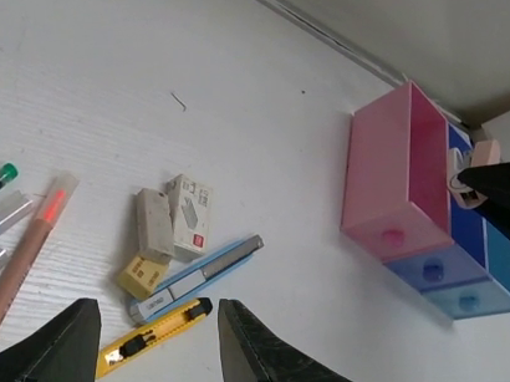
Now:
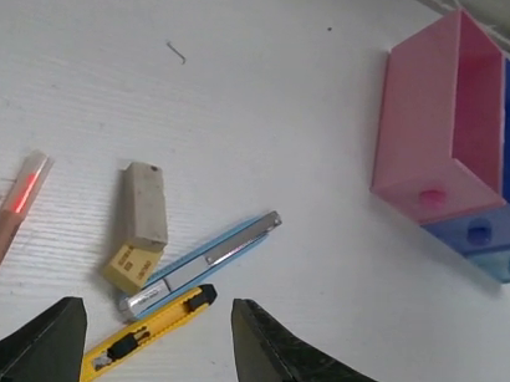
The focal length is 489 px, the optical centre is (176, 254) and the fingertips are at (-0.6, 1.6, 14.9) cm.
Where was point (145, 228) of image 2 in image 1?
[156, 242]
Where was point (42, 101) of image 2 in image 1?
[69, 132]
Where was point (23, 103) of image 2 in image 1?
[53, 133]
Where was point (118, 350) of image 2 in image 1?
[129, 348]
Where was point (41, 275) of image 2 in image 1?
[65, 279]
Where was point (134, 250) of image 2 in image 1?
[145, 261]
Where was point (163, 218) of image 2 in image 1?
[170, 235]
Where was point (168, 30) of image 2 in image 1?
[172, 81]
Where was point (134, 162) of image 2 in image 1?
[144, 188]
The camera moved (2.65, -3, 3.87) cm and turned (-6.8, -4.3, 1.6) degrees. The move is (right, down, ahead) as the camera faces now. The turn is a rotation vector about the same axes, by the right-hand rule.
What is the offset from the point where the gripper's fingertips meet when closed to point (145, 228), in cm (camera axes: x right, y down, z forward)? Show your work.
Same point in image 1: (156, 242)
Lens distortion: small
With the camera's turn undone = (156, 242) rotated by (6.8, 4.3, -1.6) degrees = (192, 184)
Parallax in x = 192 - 145 = 47 px
Pixels from centre = 192 - 176 = 16 px
Depth = (focal length · move right - pixels from centre · move ahead) / parallax = (489 · 2.65 - 16 · 3.87) / 47 = (1295.85 - 61.92) / 47 = 1233.93 / 47 = 26.3 cm
Right of the camera = (x - centre x) · depth / focal length = (145 - 176) · 26.3 / 489 = -1.7 cm
Down from the camera = (y - centre y) · depth / focal length = (228 - 254) · 26.3 / 489 = -1.4 cm
Offset = (right, down, depth) - fingertips = (-1.7, -1.4, 26.3) - (-0.6, 1.6, 14.9) = (-1.1, -3.0, 11.4) cm
Between the fingers? no
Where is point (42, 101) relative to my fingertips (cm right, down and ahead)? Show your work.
Same point in image 1: (69, 132)
Lens distortion: small
With the camera's turn undone = (69, 132) rotated by (6.8, 4.3, -1.6) degrees = (99, 73)
Parallax in x = 99 - 42 = 57 px
Pixels from centre = 99 - 176 = -77 px
Depth = (focal length · move right - pixels from centre · move ahead) / parallax = (489 · 2.65 - (-77) · 3.87) / 57 = (1295.85 - (-297.99)) / 57 = 1593.84 / 57 = 28.0 cm
Right of the camera = (x - centre x) · depth / focal length = (42 - 176) · 28.0 / 489 = -7.7 cm
Down from the camera = (y - centre y) · depth / focal length = (101 - 254) · 28.0 / 489 = -8.8 cm
Offset = (right, down, depth) - fingertips = (-7.7, -8.8, 28.0) - (-0.6, 1.6, 14.9) = (-7.1, -10.4, 13.1) cm
Between the fingers? no
